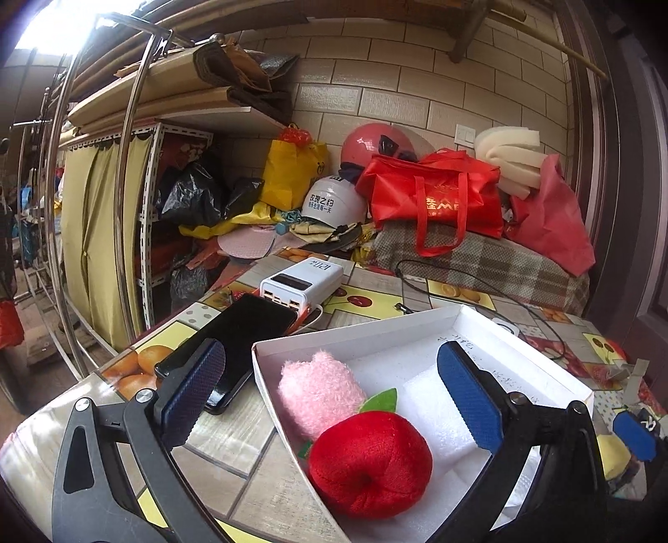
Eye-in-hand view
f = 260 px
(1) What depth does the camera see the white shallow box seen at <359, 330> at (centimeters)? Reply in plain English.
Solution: The z-distance from the camera to the white shallow box seen at <359, 330> is 24.8cm.
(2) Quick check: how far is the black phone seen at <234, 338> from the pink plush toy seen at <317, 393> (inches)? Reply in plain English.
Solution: The distance separating the black phone seen at <234, 338> and the pink plush toy seen at <317, 393> is roughly 4.3in.
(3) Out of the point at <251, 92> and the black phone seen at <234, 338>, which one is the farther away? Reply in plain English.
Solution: Comparing how far the point at <251, 92> and the black phone seen at <234, 338> are from the camera, the farther is the point at <251, 92>.
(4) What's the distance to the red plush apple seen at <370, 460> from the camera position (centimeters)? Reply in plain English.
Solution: The range from the camera to the red plush apple seen at <370, 460> is 9.8cm.
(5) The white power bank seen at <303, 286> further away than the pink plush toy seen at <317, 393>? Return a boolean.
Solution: true
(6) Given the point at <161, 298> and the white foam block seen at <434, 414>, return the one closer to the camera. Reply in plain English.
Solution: Weighing the point at <161, 298> against the white foam block seen at <434, 414> for camera distance, the nearer is the white foam block seen at <434, 414>.
